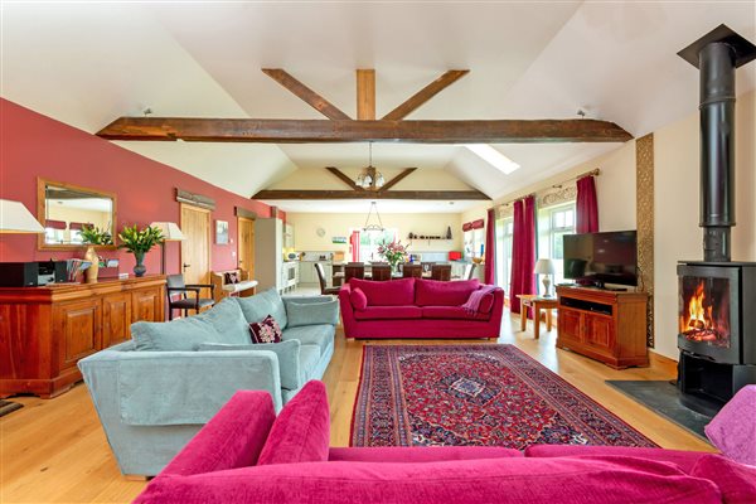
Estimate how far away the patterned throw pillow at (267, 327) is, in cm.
299.6
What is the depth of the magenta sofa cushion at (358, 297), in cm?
483.2
